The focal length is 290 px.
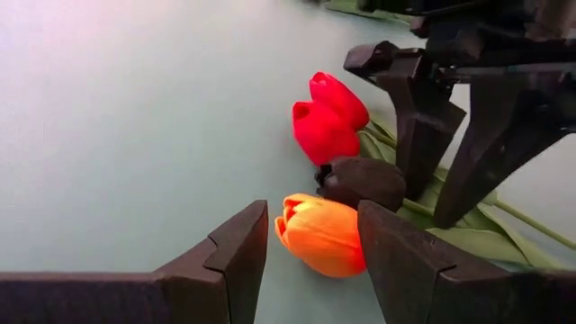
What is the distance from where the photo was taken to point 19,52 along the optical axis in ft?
0.566

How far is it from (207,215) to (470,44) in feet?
0.478

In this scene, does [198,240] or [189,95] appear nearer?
[198,240]

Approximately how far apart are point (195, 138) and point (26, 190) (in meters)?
0.079

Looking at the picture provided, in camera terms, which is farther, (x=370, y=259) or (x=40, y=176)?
(x=40, y=176)

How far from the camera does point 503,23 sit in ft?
0.398

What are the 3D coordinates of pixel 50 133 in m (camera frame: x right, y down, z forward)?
(-0.121, -0.016, 0.147)

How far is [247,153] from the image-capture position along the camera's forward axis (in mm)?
173

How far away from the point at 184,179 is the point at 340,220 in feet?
0.273

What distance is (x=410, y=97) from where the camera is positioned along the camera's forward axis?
6.26 inches

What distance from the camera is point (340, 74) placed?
0.832ft

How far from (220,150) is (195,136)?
17 millimetres

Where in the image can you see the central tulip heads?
(328, 194)

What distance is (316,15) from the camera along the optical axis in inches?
12.23

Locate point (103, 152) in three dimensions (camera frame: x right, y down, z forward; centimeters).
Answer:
(-9.5, -0.6, 14.8)

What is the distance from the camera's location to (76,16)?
206mm

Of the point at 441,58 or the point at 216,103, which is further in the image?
the point at 216,103

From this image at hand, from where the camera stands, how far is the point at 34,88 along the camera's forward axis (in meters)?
0.160
